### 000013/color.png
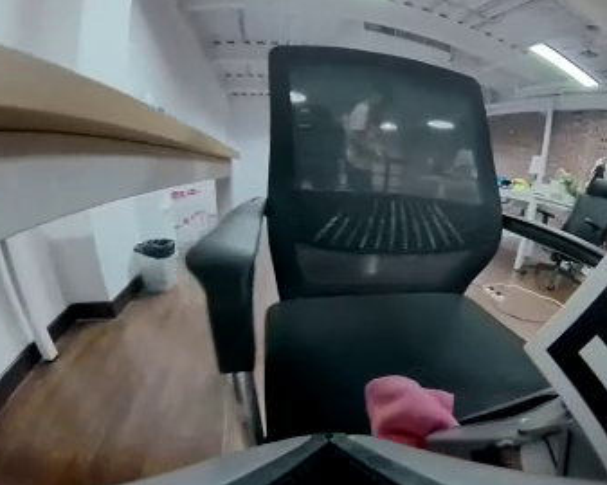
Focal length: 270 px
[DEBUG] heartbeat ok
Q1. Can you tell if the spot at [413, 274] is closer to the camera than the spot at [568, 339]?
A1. No

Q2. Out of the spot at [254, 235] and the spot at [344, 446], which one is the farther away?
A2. The spot at [254, 235]

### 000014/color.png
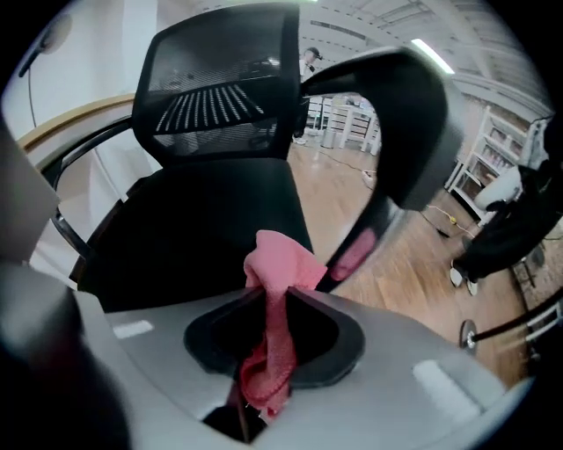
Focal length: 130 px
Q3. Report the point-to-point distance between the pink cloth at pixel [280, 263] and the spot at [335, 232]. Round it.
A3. 76 cm

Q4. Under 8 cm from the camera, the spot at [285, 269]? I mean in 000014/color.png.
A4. No

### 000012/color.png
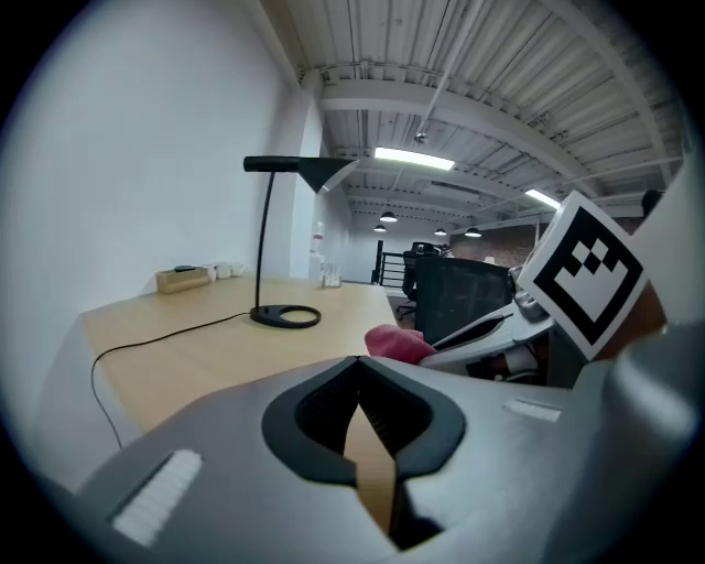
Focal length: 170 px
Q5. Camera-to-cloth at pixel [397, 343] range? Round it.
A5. 16 cm

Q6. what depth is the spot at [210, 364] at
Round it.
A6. 22 cm

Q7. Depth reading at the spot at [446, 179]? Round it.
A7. 299 cm

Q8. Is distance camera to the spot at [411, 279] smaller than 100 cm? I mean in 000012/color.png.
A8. No

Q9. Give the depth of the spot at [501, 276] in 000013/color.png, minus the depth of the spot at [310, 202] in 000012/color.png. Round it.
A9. 42 cm

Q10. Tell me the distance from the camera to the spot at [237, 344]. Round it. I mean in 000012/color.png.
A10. 30 cm

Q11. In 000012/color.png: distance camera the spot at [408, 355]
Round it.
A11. 15 cm

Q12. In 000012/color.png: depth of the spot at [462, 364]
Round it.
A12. 11 cm

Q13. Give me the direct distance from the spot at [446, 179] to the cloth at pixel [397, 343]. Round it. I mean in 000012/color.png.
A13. 409 cm

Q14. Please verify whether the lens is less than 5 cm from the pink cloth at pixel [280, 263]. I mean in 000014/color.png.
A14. No

